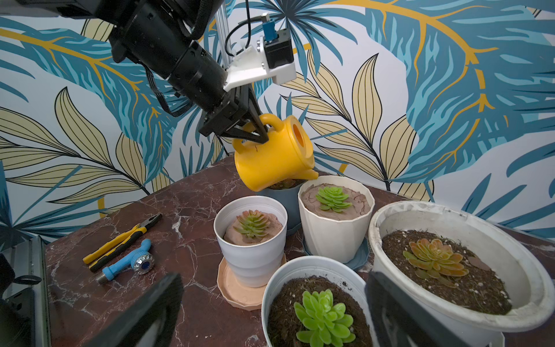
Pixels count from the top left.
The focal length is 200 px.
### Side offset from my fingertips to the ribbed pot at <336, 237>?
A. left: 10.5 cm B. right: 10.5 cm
B. right: 10.5 cm

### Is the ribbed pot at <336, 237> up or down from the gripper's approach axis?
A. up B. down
B. down

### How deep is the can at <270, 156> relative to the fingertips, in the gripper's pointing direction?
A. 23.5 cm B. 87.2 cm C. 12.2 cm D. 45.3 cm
A. 23.5 cm

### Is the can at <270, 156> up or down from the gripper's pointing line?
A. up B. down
B. down

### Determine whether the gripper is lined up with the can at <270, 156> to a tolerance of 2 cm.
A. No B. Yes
A. No

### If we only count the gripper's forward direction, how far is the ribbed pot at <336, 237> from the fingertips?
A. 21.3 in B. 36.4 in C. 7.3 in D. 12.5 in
C. 7.3 in

